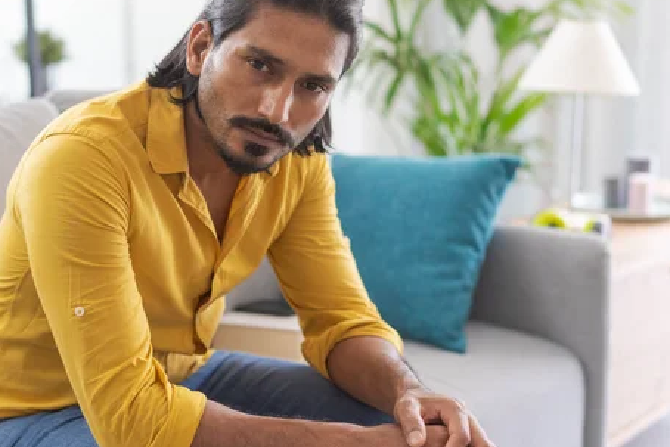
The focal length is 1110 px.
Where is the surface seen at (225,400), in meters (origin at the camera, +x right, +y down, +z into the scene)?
(-0.17, 0.28, 1.72)

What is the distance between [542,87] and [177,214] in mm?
1456

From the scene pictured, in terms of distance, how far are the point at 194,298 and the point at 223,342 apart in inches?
17.1

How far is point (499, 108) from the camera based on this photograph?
339 centimetres

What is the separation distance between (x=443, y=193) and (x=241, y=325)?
0.49 meters

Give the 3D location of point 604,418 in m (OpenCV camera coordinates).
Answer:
(0.53, 0.38, 2.21)

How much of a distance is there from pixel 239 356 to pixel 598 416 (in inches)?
31.4

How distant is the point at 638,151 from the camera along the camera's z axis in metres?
3.69

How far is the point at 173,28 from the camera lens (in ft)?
14.4

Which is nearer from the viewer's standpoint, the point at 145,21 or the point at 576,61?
the point at 576,61

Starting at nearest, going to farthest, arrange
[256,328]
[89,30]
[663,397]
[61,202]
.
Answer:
[61,202] → [256,328] → [663,397] → [89,30]

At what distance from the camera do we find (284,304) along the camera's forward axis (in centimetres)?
222

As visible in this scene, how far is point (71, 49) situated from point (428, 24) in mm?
1428

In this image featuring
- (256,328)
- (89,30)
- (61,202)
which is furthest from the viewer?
(89,30)

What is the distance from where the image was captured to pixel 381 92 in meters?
4.17

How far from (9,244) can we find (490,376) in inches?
36.6

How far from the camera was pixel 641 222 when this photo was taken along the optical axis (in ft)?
9.01

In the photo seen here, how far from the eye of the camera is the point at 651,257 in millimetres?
2389

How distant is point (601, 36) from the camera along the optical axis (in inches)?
108

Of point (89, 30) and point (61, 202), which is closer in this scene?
point (61, 202)

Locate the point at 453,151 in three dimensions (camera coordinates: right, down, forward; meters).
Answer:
(0.38, -0.23, 3.61)

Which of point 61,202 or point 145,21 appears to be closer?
point 61,202

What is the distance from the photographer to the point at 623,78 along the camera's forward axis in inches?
108
